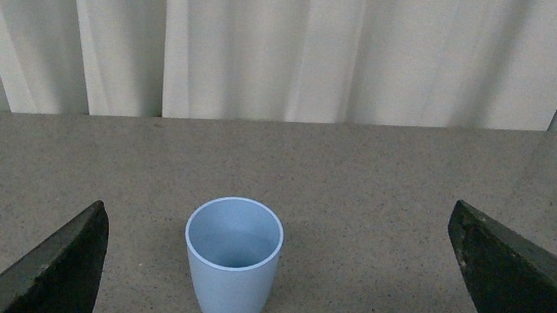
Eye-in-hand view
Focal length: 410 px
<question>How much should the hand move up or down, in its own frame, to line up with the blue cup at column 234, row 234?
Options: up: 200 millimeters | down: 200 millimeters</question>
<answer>down: 200 millimeters</answer>
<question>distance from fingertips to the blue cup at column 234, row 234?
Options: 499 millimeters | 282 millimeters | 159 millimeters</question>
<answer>282 millimeters</answer>
